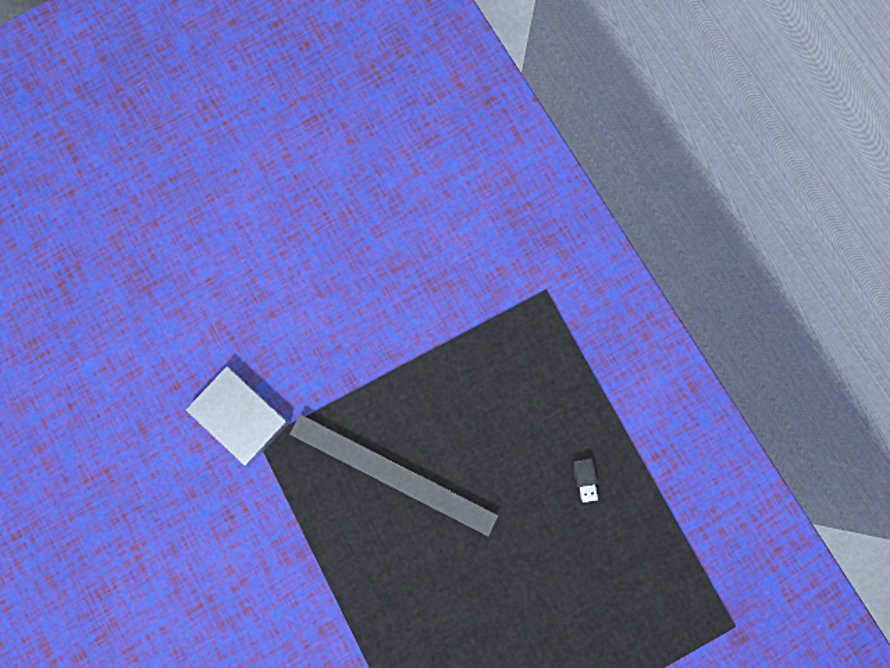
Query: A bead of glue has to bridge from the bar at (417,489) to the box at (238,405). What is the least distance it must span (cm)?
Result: 0.6 cm
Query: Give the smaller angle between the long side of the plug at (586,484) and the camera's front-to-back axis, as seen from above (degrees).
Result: 7 deg
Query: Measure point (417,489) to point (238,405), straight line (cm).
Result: 15.4 cm
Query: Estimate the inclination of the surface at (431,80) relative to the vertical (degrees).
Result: 90 deg
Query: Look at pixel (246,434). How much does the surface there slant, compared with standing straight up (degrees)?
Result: 90 deg
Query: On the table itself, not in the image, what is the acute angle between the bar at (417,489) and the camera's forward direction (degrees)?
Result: 62 deg
